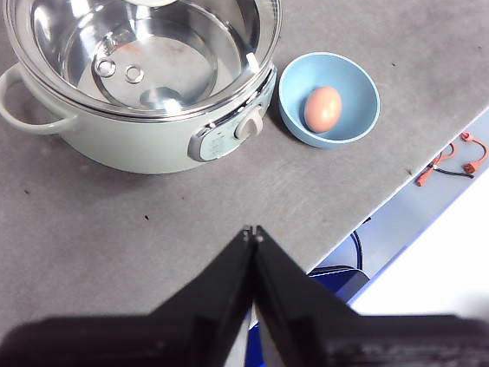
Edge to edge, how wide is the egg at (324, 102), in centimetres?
4.5 cm or so.
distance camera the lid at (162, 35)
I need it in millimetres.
470 mm, roughly.
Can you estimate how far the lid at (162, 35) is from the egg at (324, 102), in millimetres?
approx 209 mm
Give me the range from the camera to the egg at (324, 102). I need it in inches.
It's about 18.4 in away.
